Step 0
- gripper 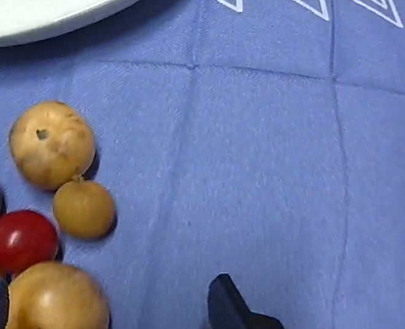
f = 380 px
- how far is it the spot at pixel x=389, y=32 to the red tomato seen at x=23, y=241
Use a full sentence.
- The spot at pixel x=389, y=32 and the red tomato seen at x=23, y=241 sit about 26.0 cm from each other.
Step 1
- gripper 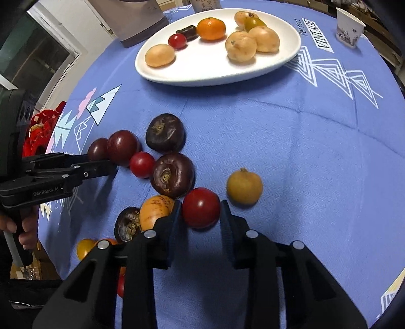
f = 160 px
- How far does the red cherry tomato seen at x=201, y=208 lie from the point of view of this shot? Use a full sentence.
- Measured from the camera, the red cherry tomato seen at x=201, y=208 is 11.2 cm away.
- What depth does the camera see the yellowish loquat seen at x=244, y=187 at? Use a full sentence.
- The z-distance from the camera to the yellowish loquat seen at x=244, y=187 is 10.9 cm.
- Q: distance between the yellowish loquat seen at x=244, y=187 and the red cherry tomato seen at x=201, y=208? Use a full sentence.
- The estimated distance from the red cherry tomato seen at x=201, y=208 to the yellowish loquat seen at x=244, y=187 is 3.5 cm.
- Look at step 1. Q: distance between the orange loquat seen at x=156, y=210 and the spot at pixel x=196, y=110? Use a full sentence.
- From the orange loquat seen at x=156, y=210 to the spot at pixel x=196, y=110 it is 11.3 cm.
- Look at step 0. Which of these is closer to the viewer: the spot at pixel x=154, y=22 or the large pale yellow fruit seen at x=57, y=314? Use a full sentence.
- Comparing the spot at pixel x=154, y=22 with the large pale yellow fruit seen at x=57, y=314, the nearer to the camera is the large pale yellow fruit seen at x=57, y=314.
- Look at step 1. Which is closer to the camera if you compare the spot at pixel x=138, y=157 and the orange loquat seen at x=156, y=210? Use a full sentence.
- Depth-wise, of the spot at pixel x=138, y=157 and the orange loquat seen at x=156, y=210, the nearer is the orange loquat seen at x=156, y=210.
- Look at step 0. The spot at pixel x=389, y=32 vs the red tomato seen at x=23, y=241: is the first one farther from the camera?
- Yes.
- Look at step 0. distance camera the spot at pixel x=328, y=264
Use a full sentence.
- Along the camera's viewing axis, the spot at pixel x=328, y=264 is 16.9 cm out.
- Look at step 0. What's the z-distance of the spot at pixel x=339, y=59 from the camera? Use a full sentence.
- Seen from the camera, the spot at pixel x=339, y=59 lies at a depth of 21.8 cm.
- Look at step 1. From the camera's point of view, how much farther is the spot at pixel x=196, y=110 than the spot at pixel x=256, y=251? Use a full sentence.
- The extra depth of the spot at pixel x=196, y=110 over the spot at pixel x=256, y=251 is 10.2 cm.
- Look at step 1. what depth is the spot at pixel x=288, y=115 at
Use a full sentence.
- The depth of the spot at pixel x=288, y=115 is 13.4 cm.
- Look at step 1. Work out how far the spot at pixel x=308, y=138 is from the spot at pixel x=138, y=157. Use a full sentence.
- The straight-line distance between the spot at pixel x=308, y=138 and the spot at pixel x=138, y=157 is 16.7 cm.
